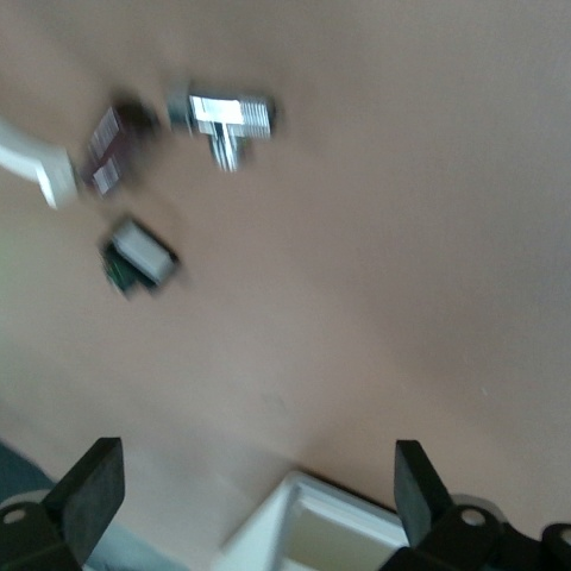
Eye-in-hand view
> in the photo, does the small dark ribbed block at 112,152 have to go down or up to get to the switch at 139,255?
down
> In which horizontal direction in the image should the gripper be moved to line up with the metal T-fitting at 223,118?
left
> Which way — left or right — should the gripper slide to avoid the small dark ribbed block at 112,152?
right
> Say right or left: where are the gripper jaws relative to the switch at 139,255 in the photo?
right
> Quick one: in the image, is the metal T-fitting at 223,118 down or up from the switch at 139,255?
up
